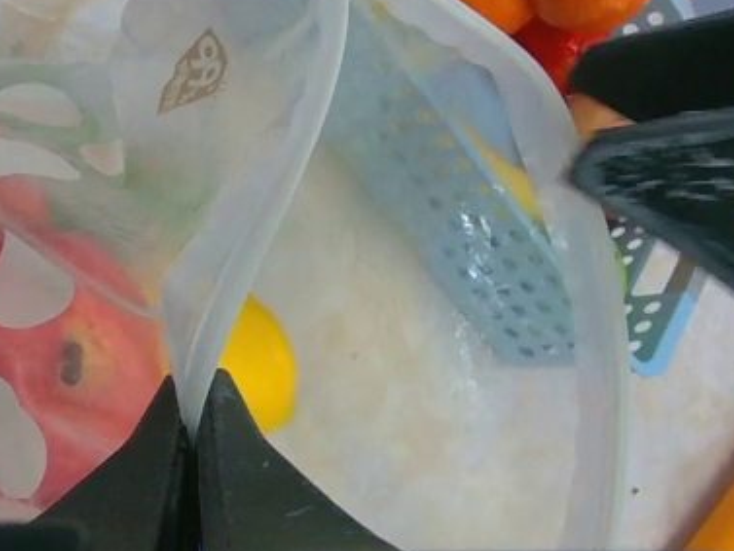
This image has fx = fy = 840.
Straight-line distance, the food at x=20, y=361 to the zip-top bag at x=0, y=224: 41 mm.
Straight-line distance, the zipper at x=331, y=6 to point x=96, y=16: 259 mm.
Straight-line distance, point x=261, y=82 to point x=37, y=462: 109 mm.
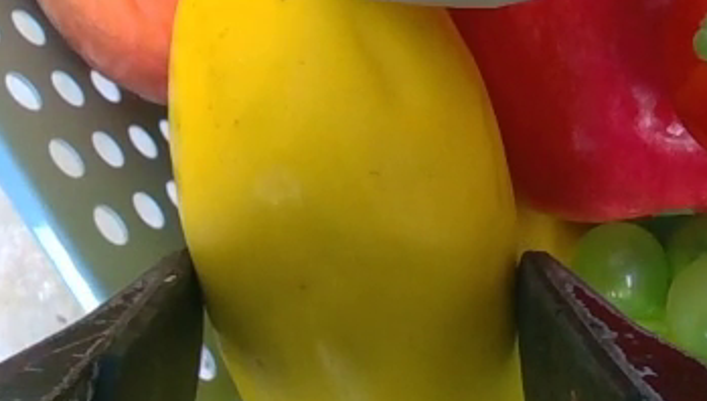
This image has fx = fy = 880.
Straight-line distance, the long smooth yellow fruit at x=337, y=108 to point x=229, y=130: 16 mm.
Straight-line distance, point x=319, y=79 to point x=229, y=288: 34 mm.
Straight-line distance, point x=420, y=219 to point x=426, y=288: 10 mm.
